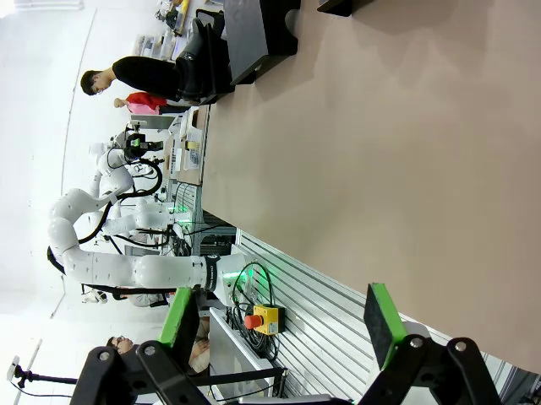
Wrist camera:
Prompt: Please report the distance between the lens and the spot at (x=79, y=136). (Unit: cm)
Response: 412

Prompt: From this vantage point, how far off is the spot at (x=322, y=372) in cm?
Response: 63

Prompt: For the spot at (x=236, y=186) and the spot at (x=452, y=167), which is farther from the camera?
Response: spot at (x=236, y=186)

Prompt: Depth estimate for the spot at (x=511, y=193), please. (Unit: cm)
Response: 20

